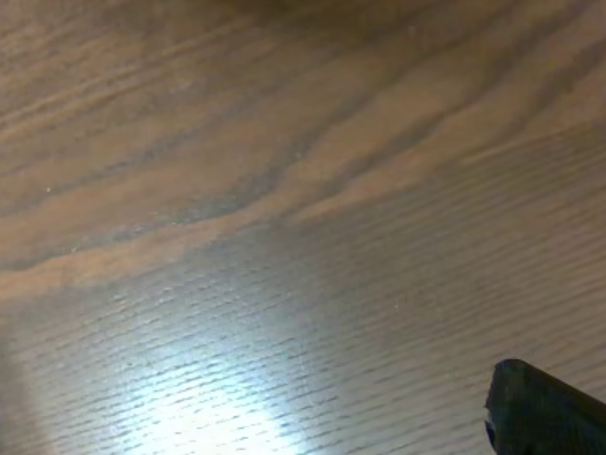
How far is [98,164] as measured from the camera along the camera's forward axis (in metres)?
0.22

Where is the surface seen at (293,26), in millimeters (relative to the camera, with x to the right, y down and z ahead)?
(-5, -85, 221)

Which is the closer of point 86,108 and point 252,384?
point 86,108

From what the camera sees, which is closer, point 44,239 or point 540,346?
point 44,239

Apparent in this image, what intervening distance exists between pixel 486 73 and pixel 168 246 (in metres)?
0.15

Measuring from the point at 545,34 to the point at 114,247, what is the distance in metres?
0.20

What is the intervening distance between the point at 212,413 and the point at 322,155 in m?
0.13

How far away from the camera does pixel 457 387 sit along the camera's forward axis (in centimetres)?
24.7

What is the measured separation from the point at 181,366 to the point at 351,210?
10.4cm

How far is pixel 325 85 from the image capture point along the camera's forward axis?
22.6 cm

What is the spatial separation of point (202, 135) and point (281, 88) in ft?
0.13

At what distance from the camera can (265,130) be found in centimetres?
22.6

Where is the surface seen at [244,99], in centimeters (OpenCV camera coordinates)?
(-2.6, -5.5, 22.4)

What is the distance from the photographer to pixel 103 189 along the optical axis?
0.23 meters

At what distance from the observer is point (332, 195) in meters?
0.23

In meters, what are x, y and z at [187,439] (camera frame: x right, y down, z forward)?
(-0.054, 0.099, 0.242)

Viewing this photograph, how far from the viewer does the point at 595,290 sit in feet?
0.80

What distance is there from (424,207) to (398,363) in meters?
0.07

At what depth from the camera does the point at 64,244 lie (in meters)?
0.23

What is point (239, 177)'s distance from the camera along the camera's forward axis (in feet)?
0.75
